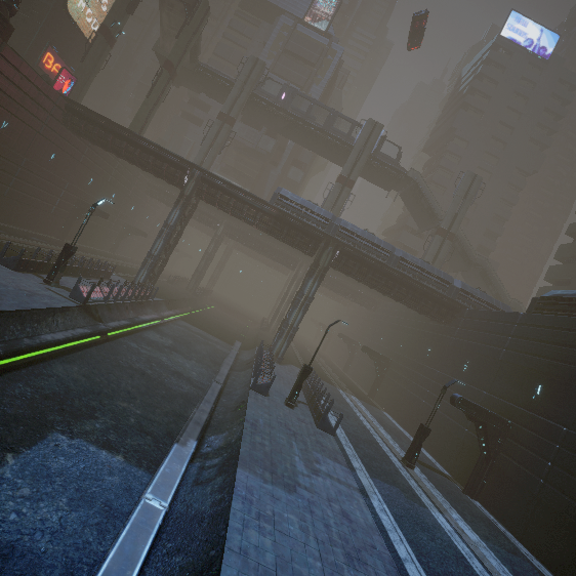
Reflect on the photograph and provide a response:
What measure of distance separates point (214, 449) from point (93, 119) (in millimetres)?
29468

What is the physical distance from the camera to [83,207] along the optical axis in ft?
115

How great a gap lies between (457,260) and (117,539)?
47.8 m

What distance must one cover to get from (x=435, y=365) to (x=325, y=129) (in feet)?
101

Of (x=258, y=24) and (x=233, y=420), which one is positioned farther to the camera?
(x=258, y=24)

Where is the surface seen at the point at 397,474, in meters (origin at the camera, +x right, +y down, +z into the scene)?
(5.46, 9.34, 16.87)

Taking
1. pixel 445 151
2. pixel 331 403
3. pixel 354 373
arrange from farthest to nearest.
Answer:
1. pixel 445 151
2. pixel 354 373
3. pixel 331 403

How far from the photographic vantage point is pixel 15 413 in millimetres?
8929

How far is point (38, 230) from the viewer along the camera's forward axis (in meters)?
32.1

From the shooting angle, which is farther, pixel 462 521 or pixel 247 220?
pixel 247 220

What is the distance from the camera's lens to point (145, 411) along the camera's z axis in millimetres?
12492

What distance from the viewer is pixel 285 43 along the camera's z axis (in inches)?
2121

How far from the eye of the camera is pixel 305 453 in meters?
13.5

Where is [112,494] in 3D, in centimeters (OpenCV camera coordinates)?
(-434, 508, 804)

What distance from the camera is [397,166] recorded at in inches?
1688

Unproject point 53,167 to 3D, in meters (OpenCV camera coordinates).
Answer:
(-22.16, -11.40, 30.06)

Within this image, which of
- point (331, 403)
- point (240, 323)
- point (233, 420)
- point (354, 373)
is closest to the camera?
point (233, 420)

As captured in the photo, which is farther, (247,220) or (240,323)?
(240,323)

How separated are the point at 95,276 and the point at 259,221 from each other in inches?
551

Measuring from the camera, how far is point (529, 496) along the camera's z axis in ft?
56.0

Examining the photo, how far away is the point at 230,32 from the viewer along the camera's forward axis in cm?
5773

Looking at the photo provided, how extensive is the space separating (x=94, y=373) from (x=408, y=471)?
54.4 ft

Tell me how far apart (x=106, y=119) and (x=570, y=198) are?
329 ft
